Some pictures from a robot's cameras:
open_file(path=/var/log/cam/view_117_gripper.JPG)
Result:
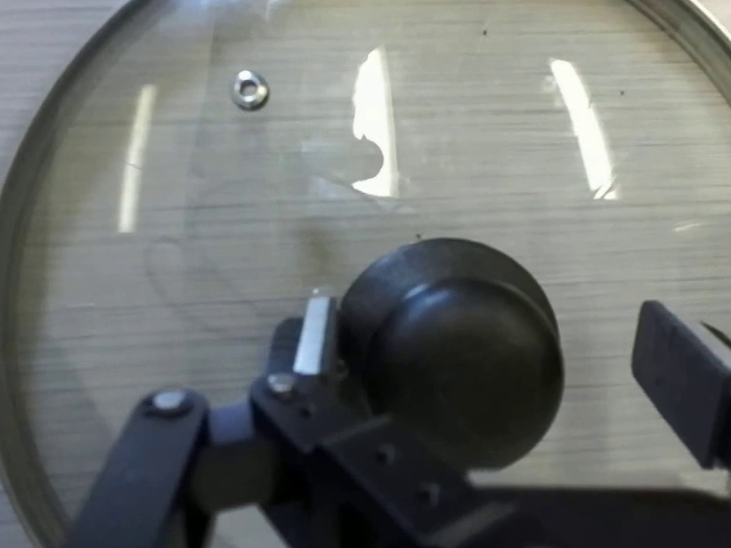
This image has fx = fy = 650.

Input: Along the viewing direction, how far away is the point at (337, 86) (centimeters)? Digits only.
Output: 19.3
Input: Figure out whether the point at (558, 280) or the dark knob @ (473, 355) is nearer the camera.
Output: dark knob @ (473, 355)
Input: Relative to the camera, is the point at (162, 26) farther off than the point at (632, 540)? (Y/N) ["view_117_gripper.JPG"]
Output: Y.
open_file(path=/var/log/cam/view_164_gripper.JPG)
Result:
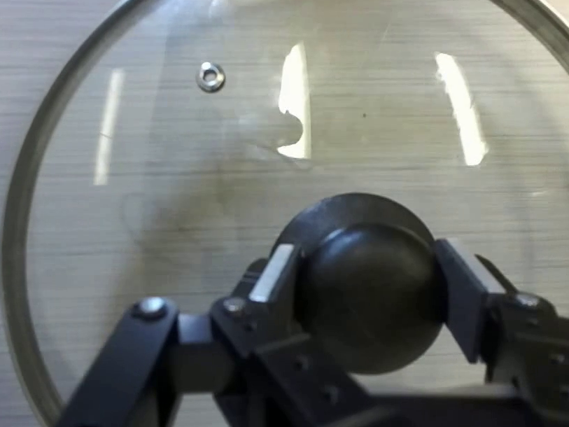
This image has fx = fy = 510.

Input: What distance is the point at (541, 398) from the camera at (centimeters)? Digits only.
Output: 8.6
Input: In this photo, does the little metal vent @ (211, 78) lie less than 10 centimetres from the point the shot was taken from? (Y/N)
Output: N.
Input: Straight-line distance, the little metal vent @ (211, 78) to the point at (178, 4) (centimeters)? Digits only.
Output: 3.3
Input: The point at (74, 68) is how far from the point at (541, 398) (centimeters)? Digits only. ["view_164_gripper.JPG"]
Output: 19.8
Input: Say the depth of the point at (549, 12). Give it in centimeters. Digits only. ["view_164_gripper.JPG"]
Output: 22.0
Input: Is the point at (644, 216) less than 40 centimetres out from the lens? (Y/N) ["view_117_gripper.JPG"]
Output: Y.
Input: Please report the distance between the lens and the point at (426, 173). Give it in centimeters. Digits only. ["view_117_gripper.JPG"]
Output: 19.9
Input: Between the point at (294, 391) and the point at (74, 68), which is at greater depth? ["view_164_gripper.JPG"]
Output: point at (74, 68)
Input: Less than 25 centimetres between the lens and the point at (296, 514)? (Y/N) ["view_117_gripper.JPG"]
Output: Y.
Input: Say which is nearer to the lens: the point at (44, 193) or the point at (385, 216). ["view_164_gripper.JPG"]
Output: point at (385, 216)
